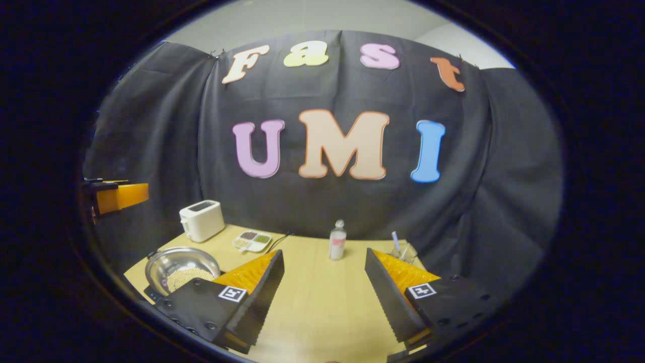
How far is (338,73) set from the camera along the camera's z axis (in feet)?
1.735

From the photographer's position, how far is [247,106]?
0.616 meters

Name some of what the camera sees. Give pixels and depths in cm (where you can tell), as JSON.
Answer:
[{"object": "wooden table", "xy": [323, 307], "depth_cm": 33.4}, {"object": "black induction cooktop", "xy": [151, 293]}]

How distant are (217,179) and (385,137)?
2.786 ft

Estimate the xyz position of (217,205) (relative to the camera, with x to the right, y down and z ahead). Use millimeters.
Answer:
(-528, 115, 679)

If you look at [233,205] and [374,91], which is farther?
[233,205]

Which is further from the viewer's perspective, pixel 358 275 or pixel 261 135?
pixel 261 135

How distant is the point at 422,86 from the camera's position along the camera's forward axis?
48.9cm

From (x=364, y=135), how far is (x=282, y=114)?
355 mm

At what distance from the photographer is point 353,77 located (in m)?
0.527

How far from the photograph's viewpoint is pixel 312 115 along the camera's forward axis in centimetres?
59.4

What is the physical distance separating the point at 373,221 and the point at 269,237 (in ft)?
1.617

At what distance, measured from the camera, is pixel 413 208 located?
2.211 feet

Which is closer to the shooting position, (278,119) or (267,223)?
(278,119)

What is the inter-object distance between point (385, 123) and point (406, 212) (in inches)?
18.21

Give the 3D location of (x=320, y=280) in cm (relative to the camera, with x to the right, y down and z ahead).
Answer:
(-1.0, 36.5, 46.2)

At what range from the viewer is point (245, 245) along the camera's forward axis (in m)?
0.579

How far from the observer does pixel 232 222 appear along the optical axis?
0.816 metres
